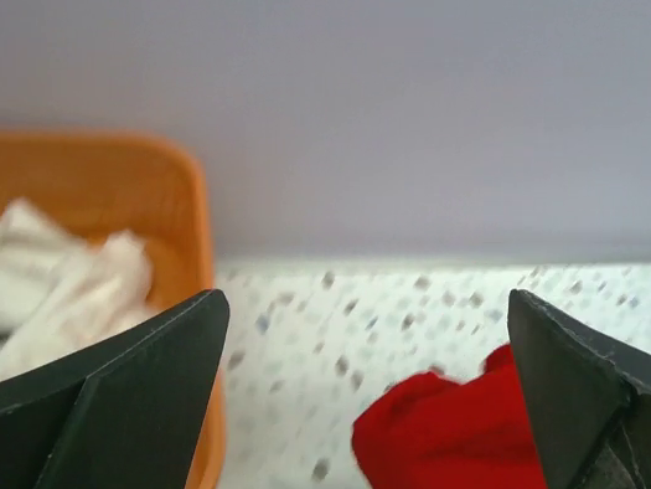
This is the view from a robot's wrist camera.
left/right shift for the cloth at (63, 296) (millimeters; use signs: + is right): -291
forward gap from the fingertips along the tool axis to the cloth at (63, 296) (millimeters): 161
